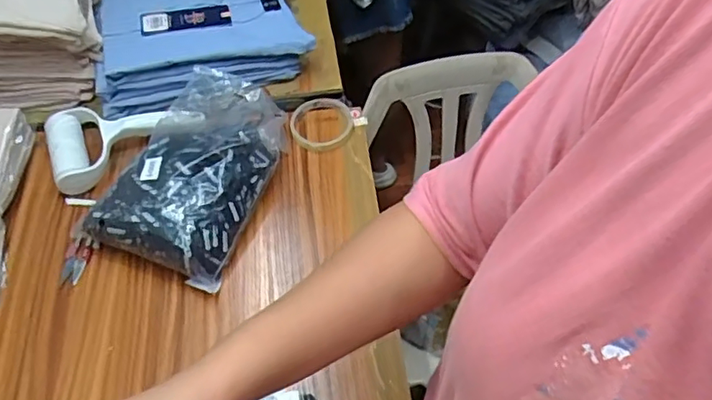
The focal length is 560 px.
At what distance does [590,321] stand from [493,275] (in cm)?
6.4

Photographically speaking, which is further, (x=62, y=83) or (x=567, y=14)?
(x=567, y=14)

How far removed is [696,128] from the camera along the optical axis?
214 millimetres

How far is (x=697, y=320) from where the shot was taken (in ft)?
0.62

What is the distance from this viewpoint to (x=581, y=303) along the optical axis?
241 millimetres

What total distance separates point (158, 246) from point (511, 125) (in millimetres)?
406

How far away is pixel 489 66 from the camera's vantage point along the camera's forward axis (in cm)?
103.0

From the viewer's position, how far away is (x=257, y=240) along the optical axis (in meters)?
0.65

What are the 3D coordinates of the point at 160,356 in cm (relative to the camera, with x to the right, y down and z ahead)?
(-20.1, 16.1, 57.7)

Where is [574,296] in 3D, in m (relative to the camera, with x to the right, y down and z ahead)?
(0.095, 0.042, 0.244)

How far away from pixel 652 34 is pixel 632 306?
0.11 meters

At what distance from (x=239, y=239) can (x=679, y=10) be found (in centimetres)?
50.6

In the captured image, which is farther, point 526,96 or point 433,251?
point 433,251

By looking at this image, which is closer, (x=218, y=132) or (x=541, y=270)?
(x=541, y=270)

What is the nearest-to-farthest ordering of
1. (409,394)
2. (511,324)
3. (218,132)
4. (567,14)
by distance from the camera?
(511,324)
(409,394)
(218,132)
(567,14)

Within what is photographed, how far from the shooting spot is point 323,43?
2.664 ft

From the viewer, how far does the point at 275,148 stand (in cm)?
70.0

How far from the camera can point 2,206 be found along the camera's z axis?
2.115ft

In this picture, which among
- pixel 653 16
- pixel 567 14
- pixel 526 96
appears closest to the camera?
pixel 653 16

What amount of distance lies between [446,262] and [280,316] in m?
0.13

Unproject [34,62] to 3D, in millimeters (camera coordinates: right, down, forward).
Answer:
(-417, -179, 730)

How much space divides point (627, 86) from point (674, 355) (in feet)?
0.38

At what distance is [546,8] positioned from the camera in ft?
5.55
